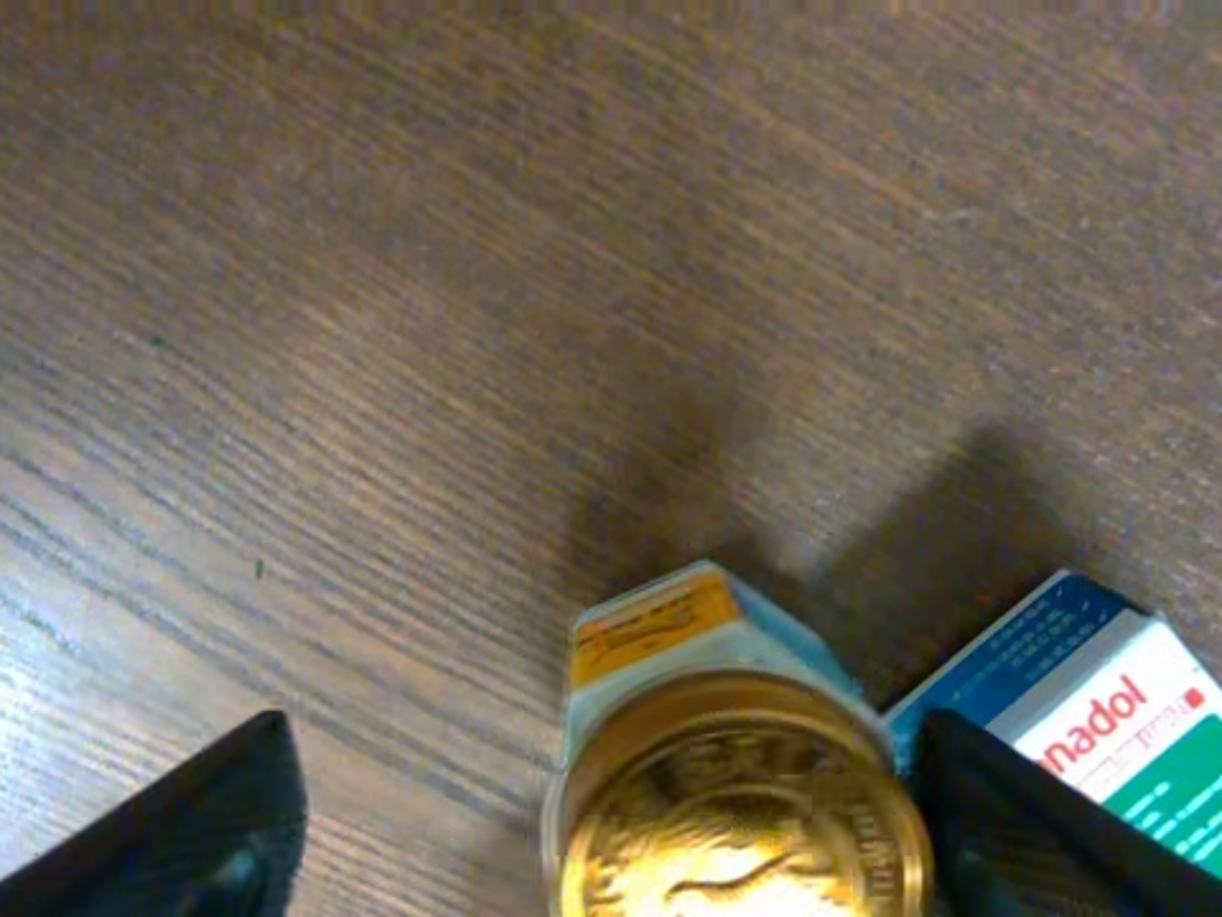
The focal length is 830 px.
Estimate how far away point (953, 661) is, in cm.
13.3
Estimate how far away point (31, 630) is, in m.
0.14
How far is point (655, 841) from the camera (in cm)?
7.9
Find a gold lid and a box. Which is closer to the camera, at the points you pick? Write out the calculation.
Gold lid: at (737, 813), depth ≈ 7.9 cm
Box: at (1080, 678), depth ≈ 11.0 cm
Depths: 7.9 < 11.0
Closer to the camera: gold lid
